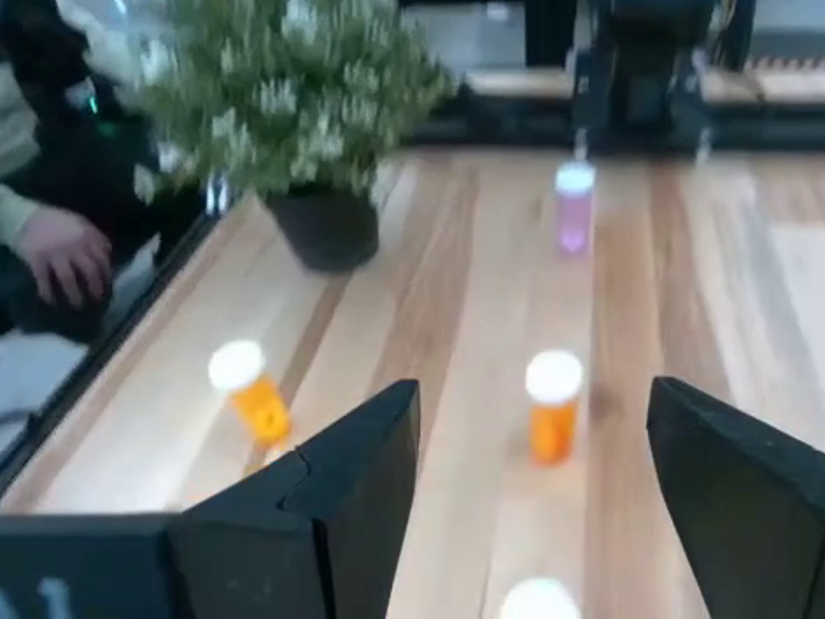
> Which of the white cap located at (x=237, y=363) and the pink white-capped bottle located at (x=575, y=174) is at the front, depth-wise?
The white cap
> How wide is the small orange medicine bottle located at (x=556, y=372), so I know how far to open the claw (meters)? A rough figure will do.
0.02 m
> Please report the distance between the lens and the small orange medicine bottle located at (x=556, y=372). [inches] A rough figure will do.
11 in
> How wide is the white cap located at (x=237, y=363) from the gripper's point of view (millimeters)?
29 mm
